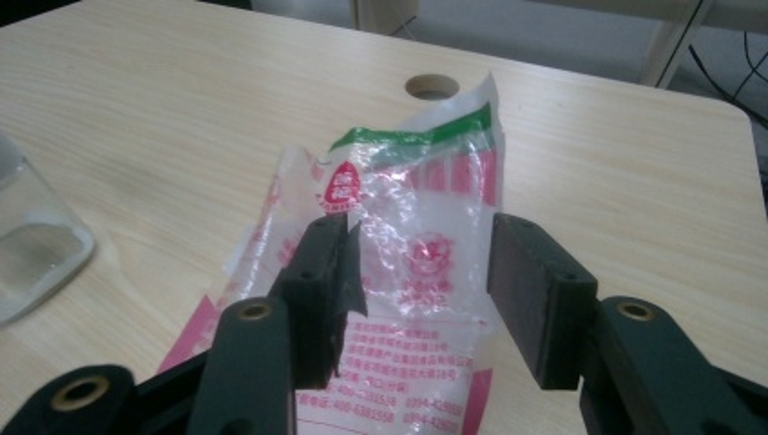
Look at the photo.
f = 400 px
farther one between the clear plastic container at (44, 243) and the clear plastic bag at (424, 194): the clear plastic container
